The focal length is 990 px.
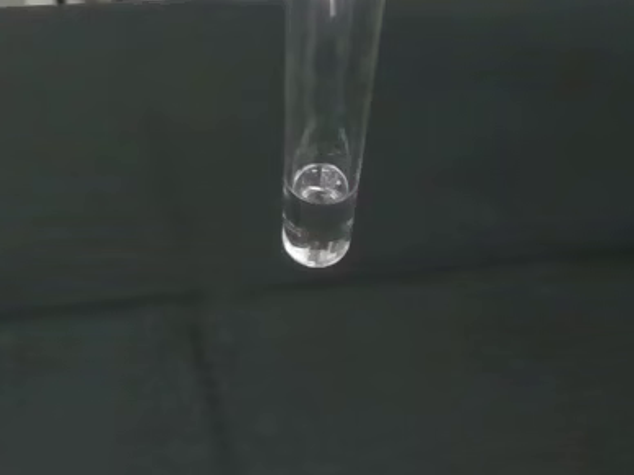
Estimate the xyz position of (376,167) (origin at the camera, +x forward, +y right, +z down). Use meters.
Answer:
(0.648, 0.038, -0.045)

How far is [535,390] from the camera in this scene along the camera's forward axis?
0.513 meters

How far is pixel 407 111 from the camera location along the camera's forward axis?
27.59 inches

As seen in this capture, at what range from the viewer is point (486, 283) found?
1.878ft

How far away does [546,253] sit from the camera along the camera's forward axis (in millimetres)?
596

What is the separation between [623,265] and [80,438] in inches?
12.82

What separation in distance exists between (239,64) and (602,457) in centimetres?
39.0

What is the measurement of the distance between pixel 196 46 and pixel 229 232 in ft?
0.703

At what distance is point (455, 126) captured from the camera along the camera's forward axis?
2.268ft

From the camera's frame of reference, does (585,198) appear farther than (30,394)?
Yes

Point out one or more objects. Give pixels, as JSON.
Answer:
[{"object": "clear test tube", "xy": [327, 106]}]

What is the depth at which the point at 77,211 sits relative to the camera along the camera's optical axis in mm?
590

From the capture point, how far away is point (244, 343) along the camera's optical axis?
52.0 cm

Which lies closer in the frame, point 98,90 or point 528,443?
point 528,443

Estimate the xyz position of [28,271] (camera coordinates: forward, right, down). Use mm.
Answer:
(547, -161, 19)

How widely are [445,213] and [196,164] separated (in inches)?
6.26

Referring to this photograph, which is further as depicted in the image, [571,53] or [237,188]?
[571,53]

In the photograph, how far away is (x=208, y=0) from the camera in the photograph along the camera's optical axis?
79.9 cm
